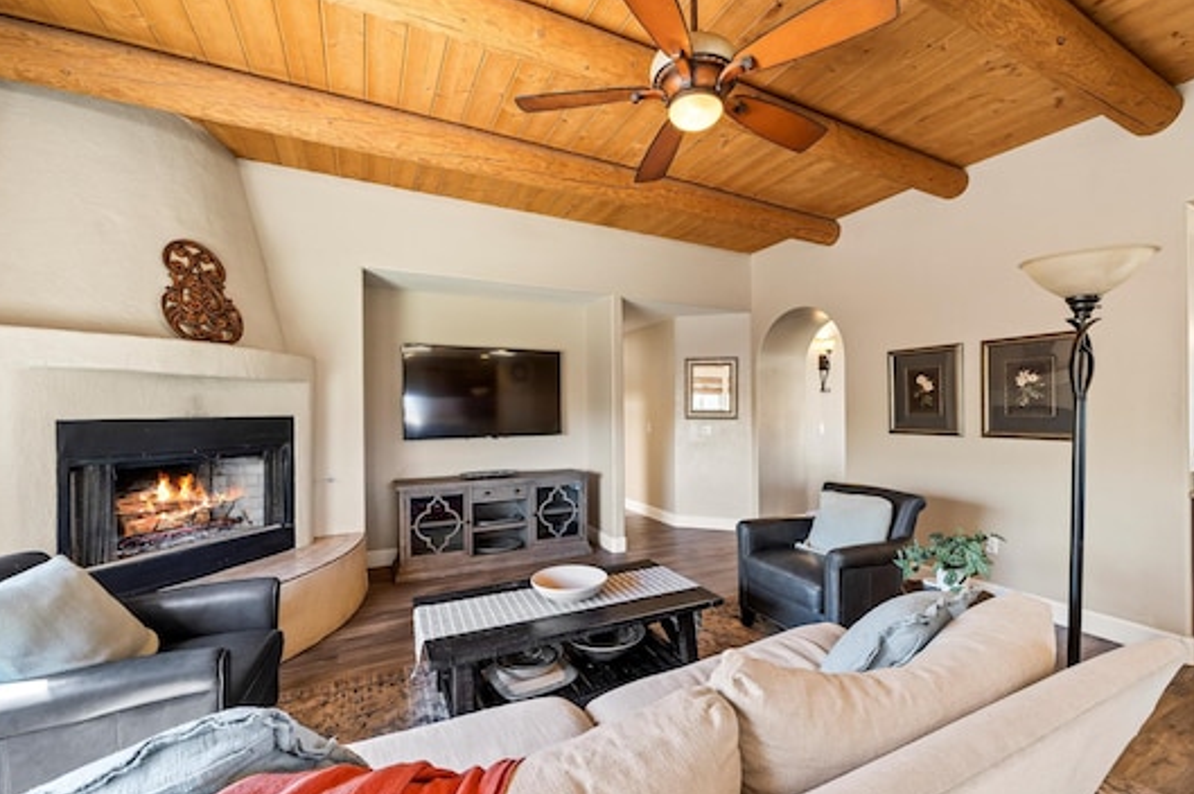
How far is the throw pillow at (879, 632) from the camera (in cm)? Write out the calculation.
Opposite edges: (840, 673), (940, 591)
Actual size ≈ 34.8 cm
Apparent size = sqrt((940 - 840)^2 + (673 - 591)^2) = 129 px
Focal length ≈ 530 px
Depth = focal length * actual size / apparent size = 530 * 34.8 / 129 = 143.0 cm
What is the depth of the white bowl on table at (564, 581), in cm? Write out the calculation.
Opposite edges: (529, 580), (607, 580)
Actual size ≈ 34.9 cm
Apparent size = 607 - 529 = 78 px
Depth = focal length * actual size / apparent size = 530 * 34.9 / 78 = 237.1 cm
